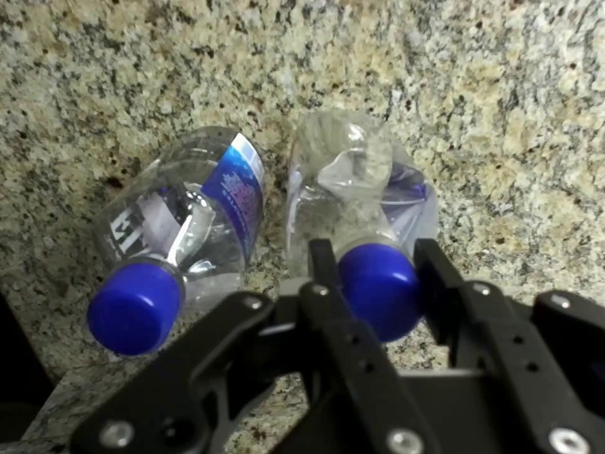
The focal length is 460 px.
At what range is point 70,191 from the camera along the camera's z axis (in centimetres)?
33.5

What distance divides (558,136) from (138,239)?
0.910ft

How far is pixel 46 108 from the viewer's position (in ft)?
1.017

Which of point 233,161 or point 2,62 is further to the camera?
point 2,62

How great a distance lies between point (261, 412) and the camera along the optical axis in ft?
0.980

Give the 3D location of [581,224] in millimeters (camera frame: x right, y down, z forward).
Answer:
(203, -2, 340)

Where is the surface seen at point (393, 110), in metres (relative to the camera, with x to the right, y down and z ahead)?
(0.060, -0.077, 0.308)

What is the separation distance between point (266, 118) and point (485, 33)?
0.147 metres

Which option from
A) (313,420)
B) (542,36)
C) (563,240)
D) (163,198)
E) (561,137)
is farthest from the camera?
(563,240)

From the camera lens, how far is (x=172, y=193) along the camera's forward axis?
0.648 ft

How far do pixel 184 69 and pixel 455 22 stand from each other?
0.563 ft

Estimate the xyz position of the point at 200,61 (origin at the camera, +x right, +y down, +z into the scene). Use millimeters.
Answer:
(-65, -106, 296)

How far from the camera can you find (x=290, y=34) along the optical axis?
28.9cm

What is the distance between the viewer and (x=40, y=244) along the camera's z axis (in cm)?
35.4

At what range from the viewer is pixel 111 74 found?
30.0 centimetres

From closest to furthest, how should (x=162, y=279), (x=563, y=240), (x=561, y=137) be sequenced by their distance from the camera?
(x=162, y=279) < (x=561, y=137) < (x=563, y=240)

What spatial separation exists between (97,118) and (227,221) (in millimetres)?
167

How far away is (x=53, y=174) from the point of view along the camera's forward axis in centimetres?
33.0

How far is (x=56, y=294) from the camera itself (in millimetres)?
373

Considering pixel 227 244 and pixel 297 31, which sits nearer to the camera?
pixel 227 244

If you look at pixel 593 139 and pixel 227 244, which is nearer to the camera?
pixel 227 244

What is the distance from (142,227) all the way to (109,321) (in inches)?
1.71

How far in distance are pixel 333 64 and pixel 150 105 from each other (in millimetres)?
124
